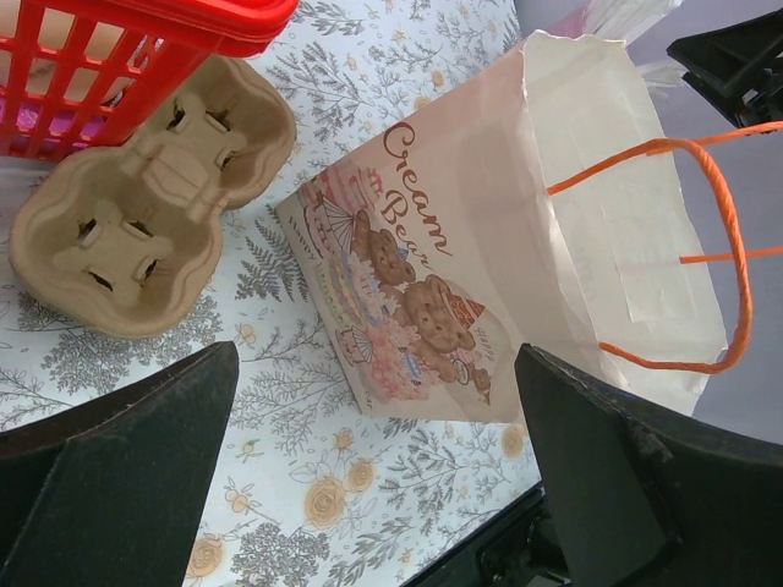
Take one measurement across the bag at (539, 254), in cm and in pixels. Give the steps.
True span ≈ 28.5 cm
Edge pixels: (333, 342), (681, 194)
Span in the image = √((681 − 333)² + (342 − 194)²) = 378 px
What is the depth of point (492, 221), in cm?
24.1
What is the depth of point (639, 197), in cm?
31.3
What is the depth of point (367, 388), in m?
0.424
